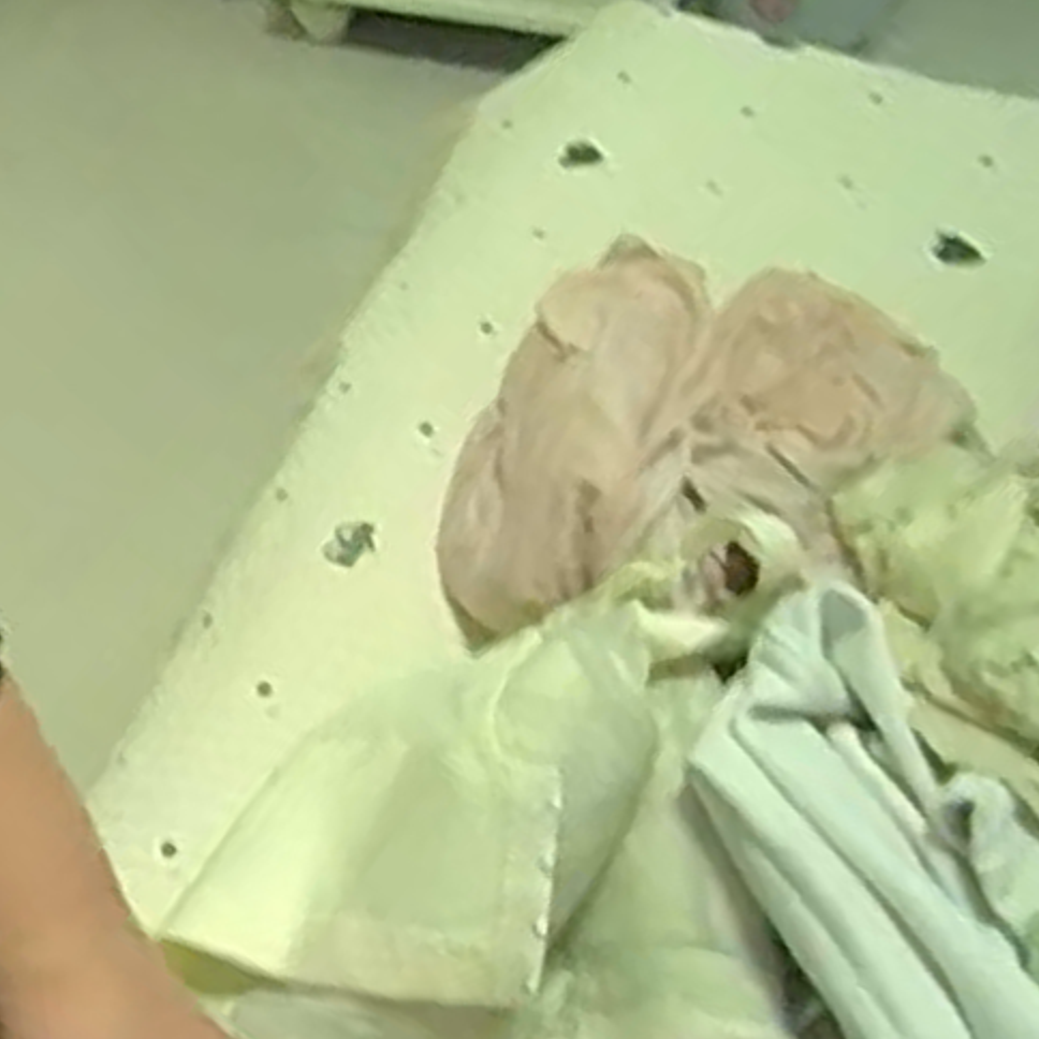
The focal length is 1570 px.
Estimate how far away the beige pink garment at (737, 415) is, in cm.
62.3
